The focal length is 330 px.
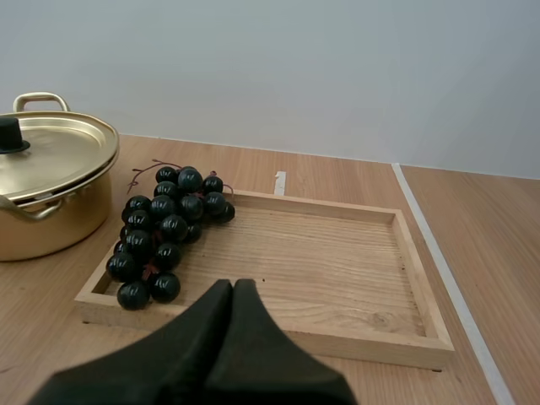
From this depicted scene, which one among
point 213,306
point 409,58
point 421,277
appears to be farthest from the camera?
point 409,58

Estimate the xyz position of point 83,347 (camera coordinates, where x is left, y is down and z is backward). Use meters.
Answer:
(0.129, 0.097, -0.222)

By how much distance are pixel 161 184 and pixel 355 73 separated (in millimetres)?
281

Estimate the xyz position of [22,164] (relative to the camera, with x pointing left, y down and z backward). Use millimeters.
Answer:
(203, -33, -262)

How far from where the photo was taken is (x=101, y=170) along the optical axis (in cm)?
27.7

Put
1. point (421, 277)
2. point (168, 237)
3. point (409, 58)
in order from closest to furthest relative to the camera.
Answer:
1. point (168, 237)
2. point (421, 277)
3. point (409, 58)

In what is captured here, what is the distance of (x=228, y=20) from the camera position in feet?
1.268

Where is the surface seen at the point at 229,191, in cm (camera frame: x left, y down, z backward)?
(4.4, -1.5, -34.4)

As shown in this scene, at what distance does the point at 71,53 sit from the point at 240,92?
0.225 meters

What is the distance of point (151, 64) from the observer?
424mm

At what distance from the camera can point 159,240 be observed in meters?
0.244

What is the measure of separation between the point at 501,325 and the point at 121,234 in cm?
31.6

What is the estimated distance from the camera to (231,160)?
0.448 m

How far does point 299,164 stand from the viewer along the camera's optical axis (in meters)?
0.453

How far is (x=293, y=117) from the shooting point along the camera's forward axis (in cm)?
45.1

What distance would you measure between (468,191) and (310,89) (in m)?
0.249

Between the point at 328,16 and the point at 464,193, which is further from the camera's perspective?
the point at 464,193

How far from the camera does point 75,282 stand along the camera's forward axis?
265 mm

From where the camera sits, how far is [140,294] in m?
0.213

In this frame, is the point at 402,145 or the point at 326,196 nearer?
the point at 326,196

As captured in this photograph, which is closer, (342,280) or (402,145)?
(342,280)

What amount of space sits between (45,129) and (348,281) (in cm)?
32.5

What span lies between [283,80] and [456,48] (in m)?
0.208
